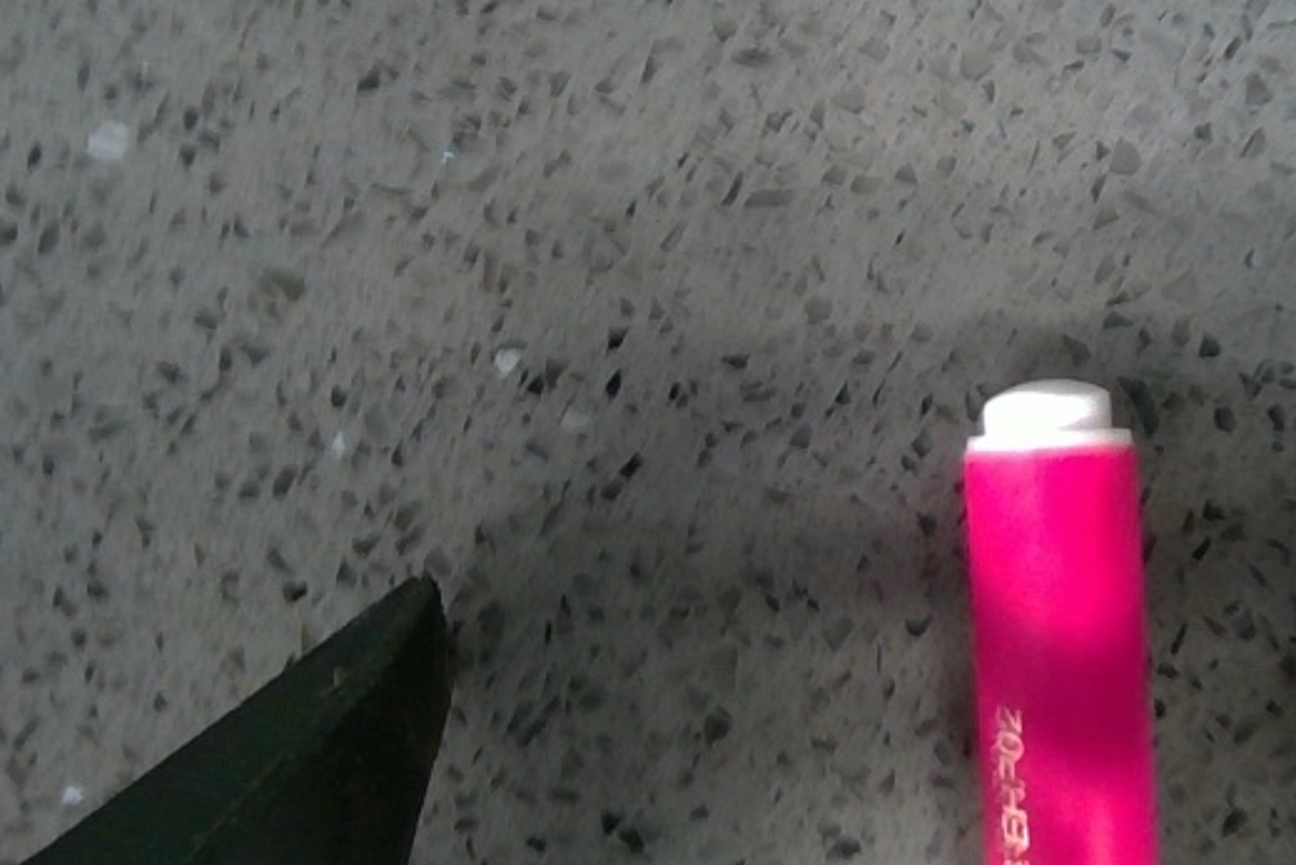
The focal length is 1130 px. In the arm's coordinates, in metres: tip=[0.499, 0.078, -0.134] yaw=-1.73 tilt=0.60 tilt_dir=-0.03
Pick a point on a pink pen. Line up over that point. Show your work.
Pink pen: at (1065, 684)
Going straight down, the gripper lands at: (877, 570)
Gap right in the picture ~ 0.015 m
Gap up in the picture ~ -0.009 m
Picture right, in the arm's axes = (cos(yaw), sin(yaw)) = (cos(-1.73), sin(-1.73)) = (-0.159, -0.987)
Picture up, in the arm's axes = (-sin(yaw), cos(yaw)) = (0.987, -0.159)
Move = gap right * picture right + gap up * picture up = 0.015 * (-0.159, -0.987) + (-0.009) * (0.987, -0.159) = (-0.011, -0.013) m
Goal = tip + move = (0.499, 0.078) + (-0.011, -0.013) = (0.488, 0.065) m
Length of the move = sqrt((-0.011)**2 + (-0.013)**2) = 0.017 m
Lined up before the move (within 0.02 m)? 0.017 < 0.02, so yes
